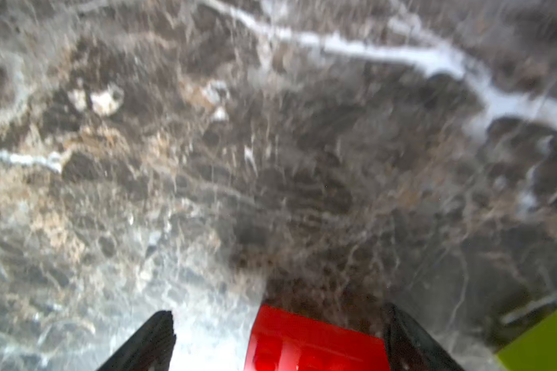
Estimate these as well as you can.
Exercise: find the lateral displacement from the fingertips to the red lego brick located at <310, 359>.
Right 0.4 in.
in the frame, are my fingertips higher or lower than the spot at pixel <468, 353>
Higher.
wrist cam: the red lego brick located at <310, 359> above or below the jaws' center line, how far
Down 0.4 in.
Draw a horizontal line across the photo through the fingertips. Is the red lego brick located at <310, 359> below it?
Yes.
